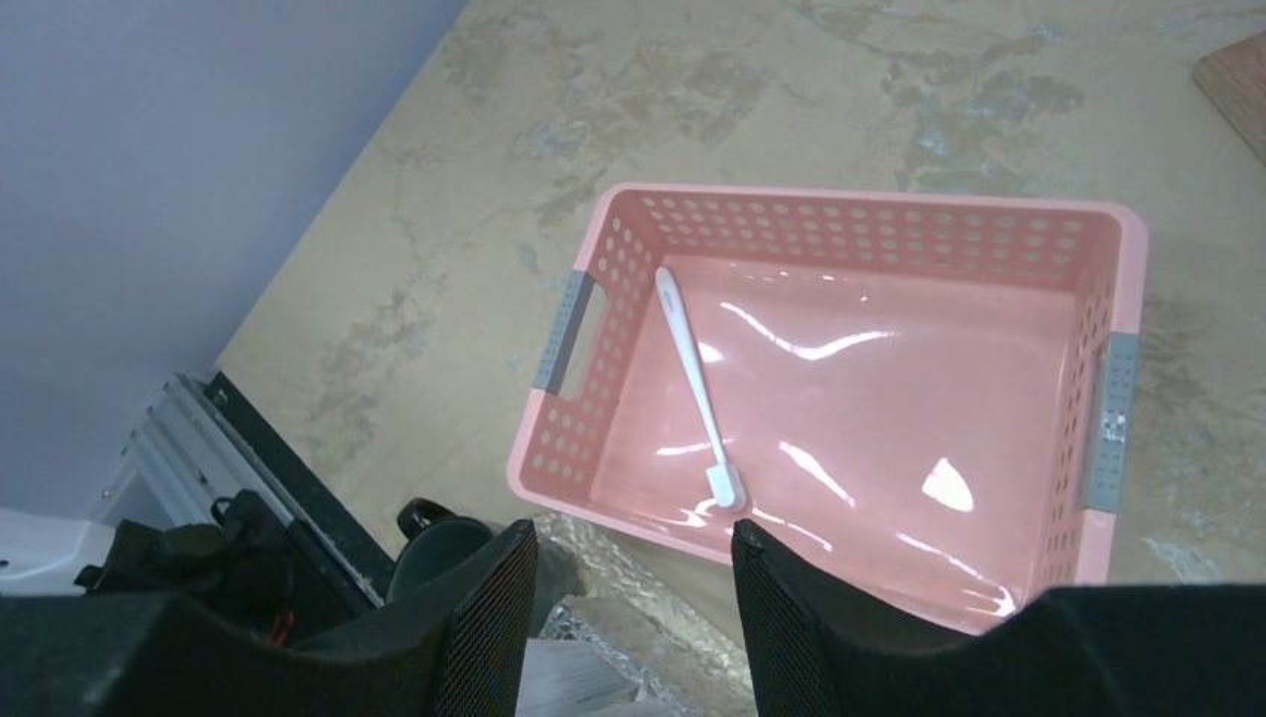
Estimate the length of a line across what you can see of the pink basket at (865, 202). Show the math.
Actual span ≈ 29.8 cm
Edge pixels: (542, 356), (1127, 428)
Span in the image = √((1127 − 542)² + (428 − 356)²) = 589 px
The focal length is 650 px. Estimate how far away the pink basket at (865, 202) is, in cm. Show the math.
Depth = focal length × actual span / span in the image = 650 × 29.8 / 589 = 32.9 cm
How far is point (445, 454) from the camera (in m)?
0.52
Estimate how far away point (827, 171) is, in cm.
46.0
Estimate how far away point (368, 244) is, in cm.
63.7
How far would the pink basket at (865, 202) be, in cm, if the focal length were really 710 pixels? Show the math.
Depth = focal length × actual span / span in the image = 710 × 29.8 / 589 = 35.9 cm
